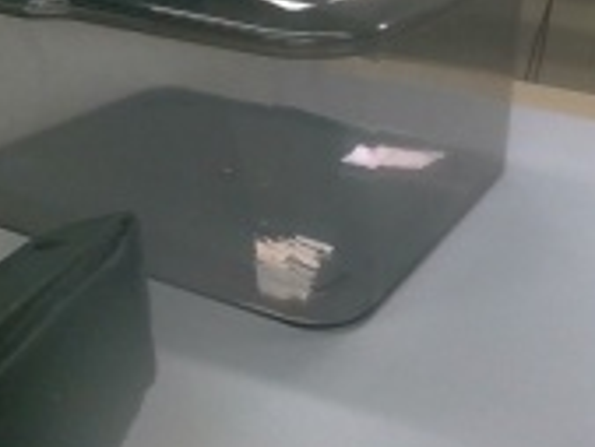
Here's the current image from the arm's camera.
the box at column 181, row 89 z-depth (inches) = 9
camera-nearest of point column 575, row 153 and point column 202, row 420 = point column 202, row 420
which nearer point column 484, row 438 vs point column 515, row 255 = point column 484, row 438
point column 445, row 441 depth estimate (inches) = 8
real distance point column 202, row 420 to the box at column 181, row 89 (inches) = 4
